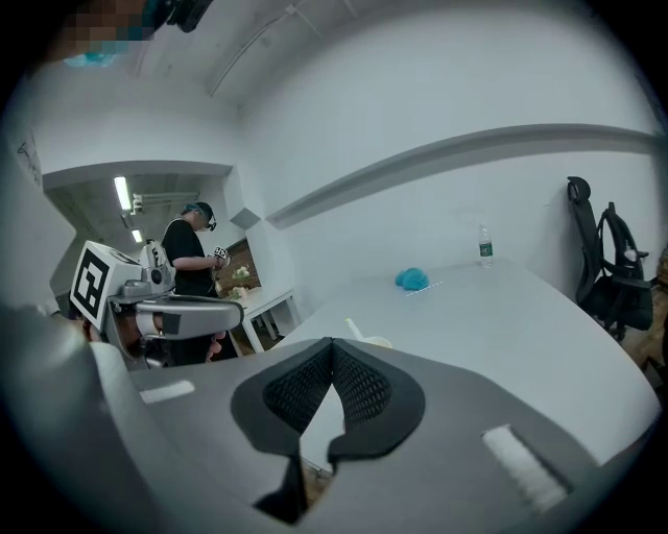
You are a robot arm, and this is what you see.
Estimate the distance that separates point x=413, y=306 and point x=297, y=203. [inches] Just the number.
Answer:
48.0
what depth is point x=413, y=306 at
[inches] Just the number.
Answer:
21.6
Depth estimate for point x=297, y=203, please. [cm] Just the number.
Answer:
133.2
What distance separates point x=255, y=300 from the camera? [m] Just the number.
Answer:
1.251
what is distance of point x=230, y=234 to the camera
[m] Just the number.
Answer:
2.053
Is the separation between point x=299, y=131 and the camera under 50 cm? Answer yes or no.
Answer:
no
